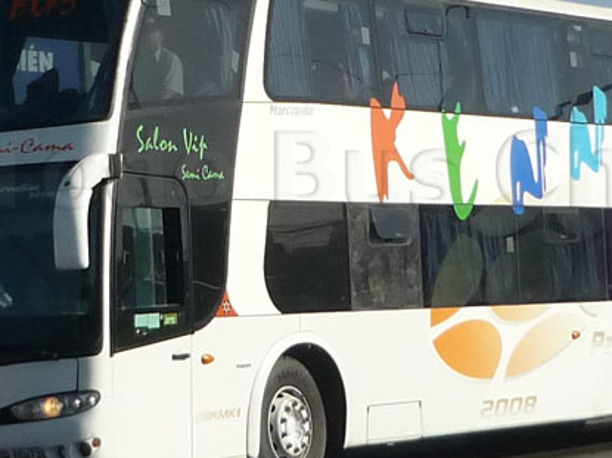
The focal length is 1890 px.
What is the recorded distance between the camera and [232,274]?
13.4 m

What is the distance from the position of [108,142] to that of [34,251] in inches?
34.0

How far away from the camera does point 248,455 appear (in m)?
13.4

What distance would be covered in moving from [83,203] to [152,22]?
5.04 ft

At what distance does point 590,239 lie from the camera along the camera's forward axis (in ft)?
56.5

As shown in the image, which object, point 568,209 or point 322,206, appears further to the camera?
point 568,209

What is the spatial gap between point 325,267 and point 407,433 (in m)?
1.68

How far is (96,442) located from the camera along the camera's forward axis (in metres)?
12.2

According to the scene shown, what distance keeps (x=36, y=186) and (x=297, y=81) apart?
2.52 m

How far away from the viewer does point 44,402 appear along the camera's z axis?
12.2m

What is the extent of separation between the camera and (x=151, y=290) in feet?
41.7

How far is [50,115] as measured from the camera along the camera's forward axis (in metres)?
12.6

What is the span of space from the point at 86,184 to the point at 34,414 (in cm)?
154

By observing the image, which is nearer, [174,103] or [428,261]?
[174,103]

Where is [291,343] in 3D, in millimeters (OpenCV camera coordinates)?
(-108, 842, 13859)

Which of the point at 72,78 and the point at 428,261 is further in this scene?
the point at 428,261

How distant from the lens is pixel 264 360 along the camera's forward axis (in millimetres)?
13612

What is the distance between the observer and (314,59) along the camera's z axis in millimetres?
14331

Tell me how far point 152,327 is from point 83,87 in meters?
1.68

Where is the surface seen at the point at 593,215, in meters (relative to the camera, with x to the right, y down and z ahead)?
(2.64, -0.12, 17.30)

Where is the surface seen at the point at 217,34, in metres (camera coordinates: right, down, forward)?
(-0.63, -1.39, 13.40)
